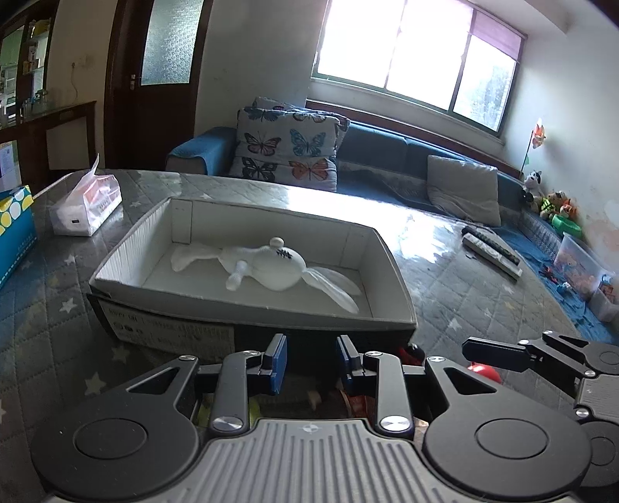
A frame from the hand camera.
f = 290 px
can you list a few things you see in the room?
a sofa, cushions, a box, tissues, remotes, a door and a window

Tell me the distance between the camera and the spot at pixel <271, 49>. [metres] Return JSON.
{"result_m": 1.473}

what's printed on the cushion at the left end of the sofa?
butterflies

what is distance of the white rabbit plush at <279, 267> to the camera
[metres] Return JSON.
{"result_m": 0.302}

Measure the straight-line distance from the white rabbit plush at <279, 267> to the tissue pack at <87, 207>. [metres] Return JSON.
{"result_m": 0.314}

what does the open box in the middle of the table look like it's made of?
cardboard

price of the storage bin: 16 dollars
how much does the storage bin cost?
16 dollars

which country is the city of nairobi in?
kenya

Determine whether the tissue pack at <87, 207> or the open box at <116, 255> is closer to the camera. Return JSON.
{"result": "open box"}

